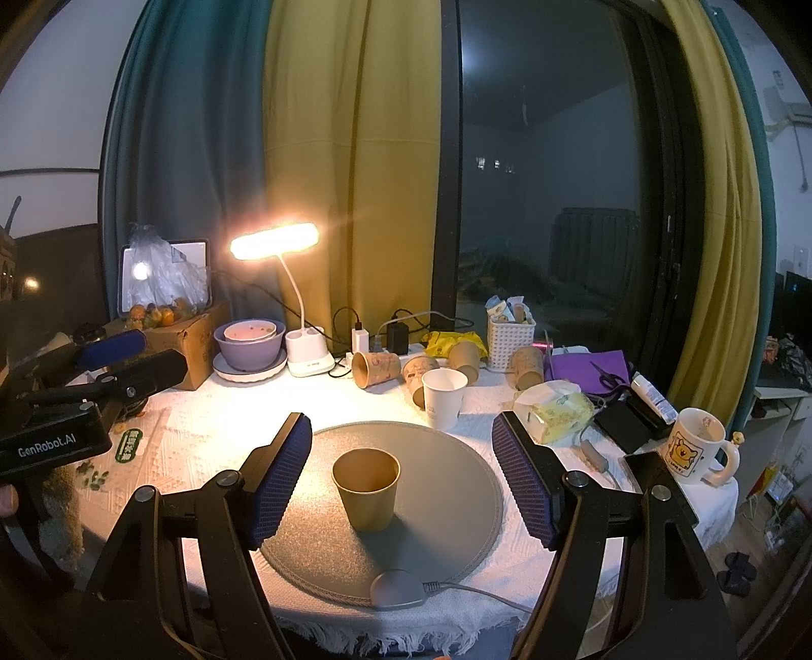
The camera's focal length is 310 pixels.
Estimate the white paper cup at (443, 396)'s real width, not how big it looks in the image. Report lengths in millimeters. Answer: 62 millimeters.
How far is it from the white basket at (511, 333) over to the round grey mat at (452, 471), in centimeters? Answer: 35.1 centimeters.
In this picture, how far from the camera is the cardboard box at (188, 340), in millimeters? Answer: 503 millimeters.
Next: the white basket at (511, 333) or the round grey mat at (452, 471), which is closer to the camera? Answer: The round grey mat.
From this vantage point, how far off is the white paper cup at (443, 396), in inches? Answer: 17.9 inches.
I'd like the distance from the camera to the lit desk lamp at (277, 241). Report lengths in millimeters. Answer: 484 millimeters.
